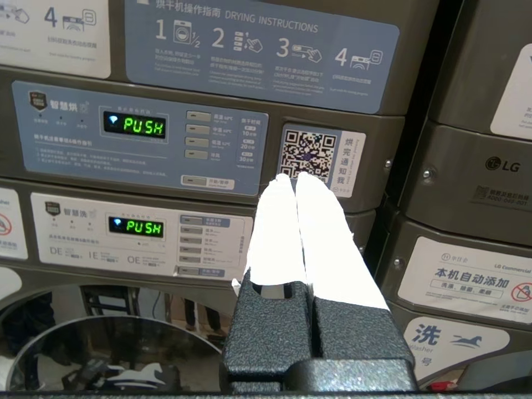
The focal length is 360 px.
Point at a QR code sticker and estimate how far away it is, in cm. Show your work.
Position in the image: (308, 147)
Opposite edges: (282, 152), (332, 159)
Size in pixels = sqrt((332 - 282)^2 + (159 - 152)^2) = 50 px
Actual size ≈ 6.3 cm
Depth = focal length * actual size / size in pixels = 360 * 6.3 / 50 = 45.4 cm
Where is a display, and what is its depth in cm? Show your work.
Position in the image: (123, 123)
Opposite edges: (104, 121), (165, 128)
Size in pixels = sqrt((165 - 104)^2 + (128 - 121)^2) = 61 px
Actual size ≈ 6.9 cm
Depth = focal length * actual size / size in pixels = 360 * 6.9 / 61 = 40.7 cm
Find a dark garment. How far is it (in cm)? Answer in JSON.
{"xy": [212, 315], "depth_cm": 55.0}
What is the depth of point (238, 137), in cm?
42.1
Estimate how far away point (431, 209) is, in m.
0.470
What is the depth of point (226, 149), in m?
0.427
